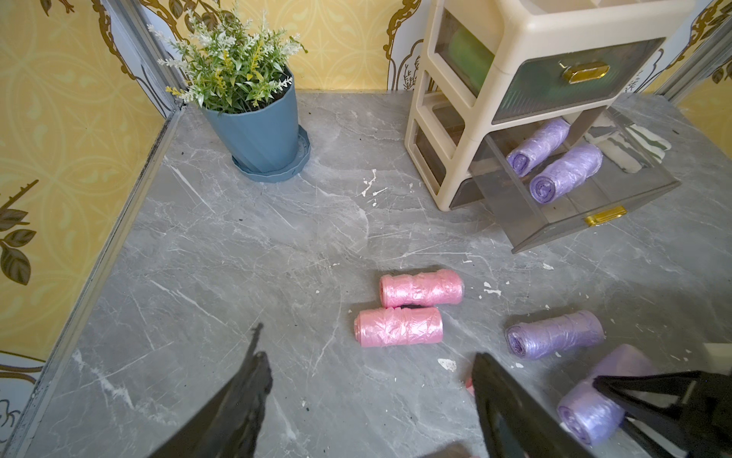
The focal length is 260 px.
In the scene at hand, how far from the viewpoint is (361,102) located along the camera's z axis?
55.0 centimetres

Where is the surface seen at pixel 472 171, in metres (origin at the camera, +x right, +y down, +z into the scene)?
(0.132, -0.061, 0.324)

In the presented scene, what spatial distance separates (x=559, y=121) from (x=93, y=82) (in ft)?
2.240

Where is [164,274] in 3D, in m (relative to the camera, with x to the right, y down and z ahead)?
(-0.273, 0.065, 0.342)

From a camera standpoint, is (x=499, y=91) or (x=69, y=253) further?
(x=69, y=253)

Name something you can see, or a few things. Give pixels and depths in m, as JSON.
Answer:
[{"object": "shut top drawer", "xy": [471, 56], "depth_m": 0.279}]

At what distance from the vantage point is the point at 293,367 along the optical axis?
0.966 ft

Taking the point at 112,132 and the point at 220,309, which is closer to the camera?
the point at 220,309

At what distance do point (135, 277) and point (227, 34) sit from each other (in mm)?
310

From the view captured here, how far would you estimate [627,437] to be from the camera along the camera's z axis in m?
0.274

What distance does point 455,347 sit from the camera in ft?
1.025

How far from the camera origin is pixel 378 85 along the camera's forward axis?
0.599 m

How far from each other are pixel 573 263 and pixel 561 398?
177 mm

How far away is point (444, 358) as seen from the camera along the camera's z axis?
0.306 meters

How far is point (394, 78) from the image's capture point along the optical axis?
1.933 ft

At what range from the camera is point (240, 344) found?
0.996 ft

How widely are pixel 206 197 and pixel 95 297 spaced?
0.175m

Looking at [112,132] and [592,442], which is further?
[112,132]
